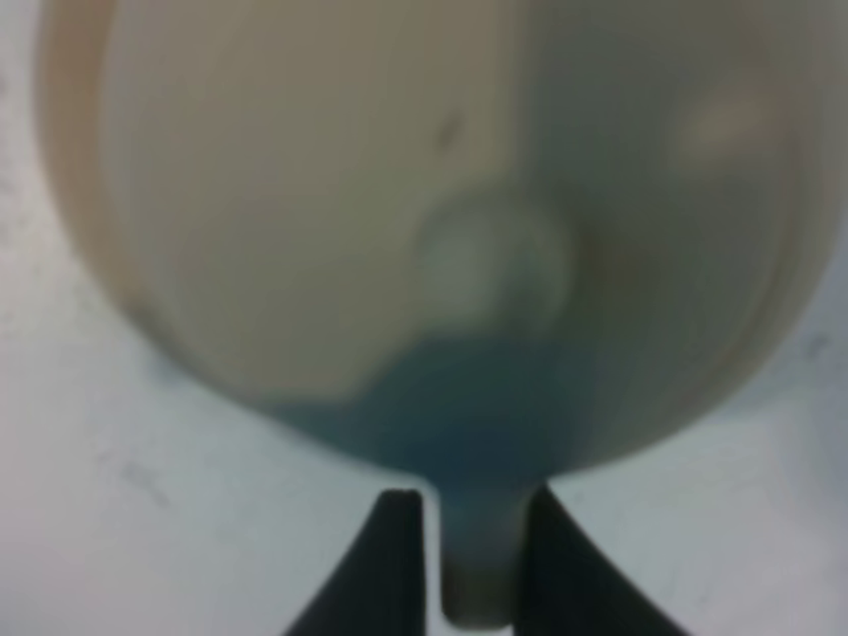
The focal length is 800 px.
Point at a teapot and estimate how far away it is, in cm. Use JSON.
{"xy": [331, 211], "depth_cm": 13.9}
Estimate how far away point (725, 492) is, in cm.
17.1
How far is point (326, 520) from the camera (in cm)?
16.3
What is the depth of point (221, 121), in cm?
13.2
